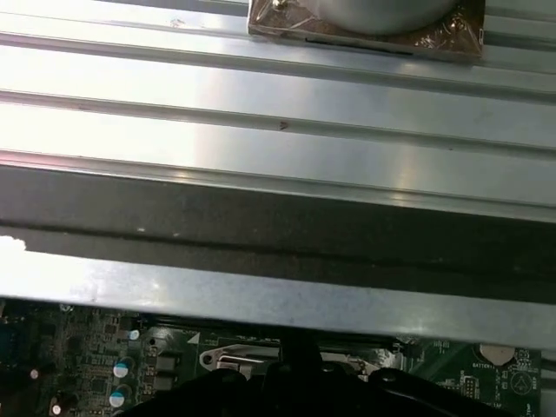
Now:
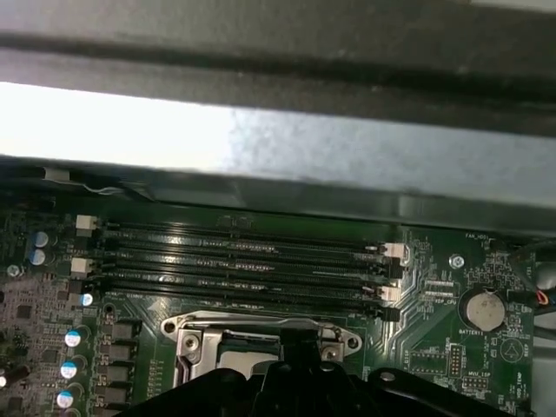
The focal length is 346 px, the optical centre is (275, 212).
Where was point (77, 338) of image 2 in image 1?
[125, 370]
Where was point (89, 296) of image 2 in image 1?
[137, 332]
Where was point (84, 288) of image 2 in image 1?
[133, 324]
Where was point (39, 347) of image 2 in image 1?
[87, 377]
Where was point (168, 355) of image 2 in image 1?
hidden
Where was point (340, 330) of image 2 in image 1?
[364, 363]
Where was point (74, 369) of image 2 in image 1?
[122, 399]
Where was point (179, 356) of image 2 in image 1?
hidden
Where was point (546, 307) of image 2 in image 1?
hidden
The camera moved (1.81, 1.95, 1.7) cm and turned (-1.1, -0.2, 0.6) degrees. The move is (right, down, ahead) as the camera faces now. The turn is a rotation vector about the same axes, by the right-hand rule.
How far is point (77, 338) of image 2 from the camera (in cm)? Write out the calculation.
Match in image 1: (125, 370)
Lens distortion: small
Corrected for the turn = (125, 370) rotated by (1.1, 0.2, -0.6) degrees = (129, 363)
Shift in x = 129 - 77 = 52 px
Pixels from centre = 129 - 275 = -146 px
Depth = (focal length * move right - pixels from centre * move ahead) / shift = (346 * 1.81 - (-146) * 1.7) / 52 = (626.26 - (-248.2)) / 52 = 874.46 / 52 = 16.8 cm
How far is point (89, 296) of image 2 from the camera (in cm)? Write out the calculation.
Match in image 1: (137, 332)
Lens distortion: small
Corrected for the turn = (137, 332) rotated by (1.1, 0.2, -0.6) degrees = (141, 326)
Shift in x = 141 - 89 = 52 px
Pixels from centre = 141 - 275 = -134 px
Depth = (focal length * move right - pixels from centre * move ahead) / shift = (346 * 1.81 - (-134) * 1.7) / 52 = (626.26 - (-227.8)) / 52 = 854.06 / 52 = 16.4 cm
